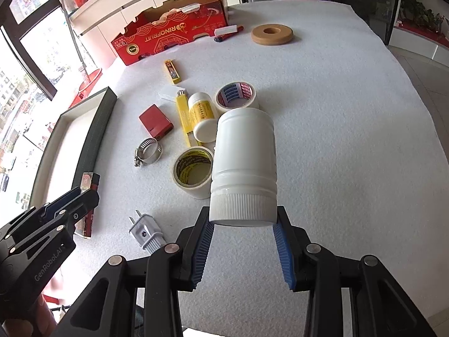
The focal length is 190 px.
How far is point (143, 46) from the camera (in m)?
0.368
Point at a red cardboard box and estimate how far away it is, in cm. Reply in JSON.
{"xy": [146, 36], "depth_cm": 34.5}
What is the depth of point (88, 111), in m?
0.334
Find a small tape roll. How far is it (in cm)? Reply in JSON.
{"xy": [191, 174], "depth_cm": 21.6}
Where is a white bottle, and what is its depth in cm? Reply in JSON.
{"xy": [243, 171], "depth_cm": 10.3}
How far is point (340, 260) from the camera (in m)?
0.073
